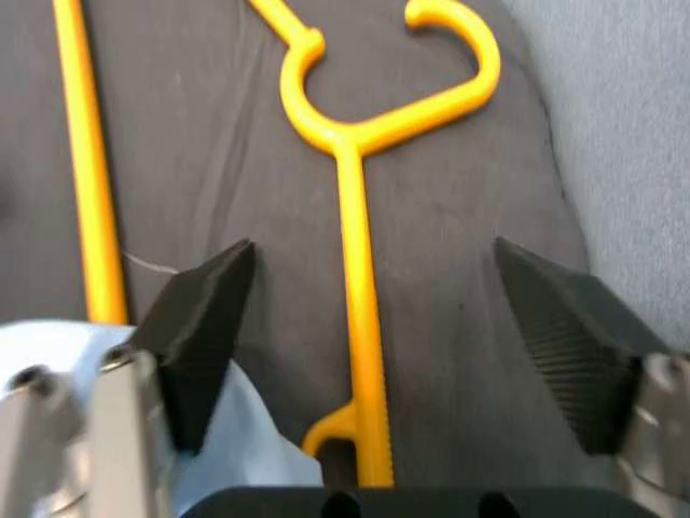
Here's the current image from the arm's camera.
I need to know which is nearer the camera, the surface at (630,378) or the surface at (469,66). Tell me briefly.
The surface at (630,378), by the look of it.
How far into the scene is the surface at (460,175), counting from the camera? No need to be exact. Tell me briefly.
It's 167 millimetres away.
What distance separates the surface at (653,417) from the camera? No need to be exact. Tell me briefly.
It's roughly 72 millimetres from the lens.
In the actual world, the surface at (416,385) is how far from the surface at (264,245)? No need to be exact. Tell me briefly.
The distance is about 77 millimetres.
